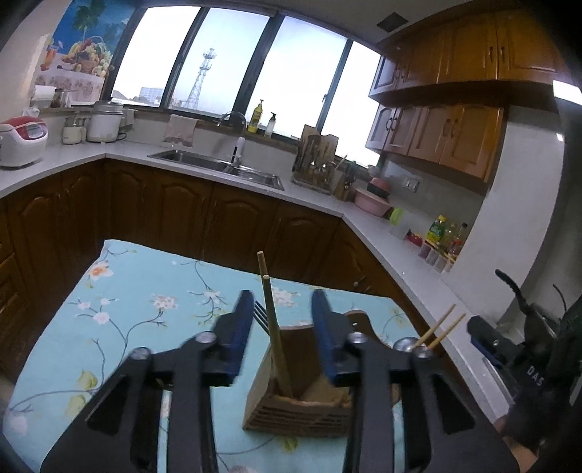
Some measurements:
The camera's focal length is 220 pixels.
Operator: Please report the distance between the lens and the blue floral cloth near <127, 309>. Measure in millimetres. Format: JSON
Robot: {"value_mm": 297}
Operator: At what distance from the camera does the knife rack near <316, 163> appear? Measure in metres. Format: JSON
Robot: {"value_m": 1.435}
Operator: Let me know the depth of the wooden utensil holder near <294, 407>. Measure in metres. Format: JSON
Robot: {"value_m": 0.163}
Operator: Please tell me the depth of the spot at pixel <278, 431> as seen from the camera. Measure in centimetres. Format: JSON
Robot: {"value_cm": 20.1}
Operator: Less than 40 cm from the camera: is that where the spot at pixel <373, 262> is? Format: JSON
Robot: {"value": false}
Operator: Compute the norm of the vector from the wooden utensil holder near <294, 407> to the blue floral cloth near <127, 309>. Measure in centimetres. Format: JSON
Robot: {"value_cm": 30.1}
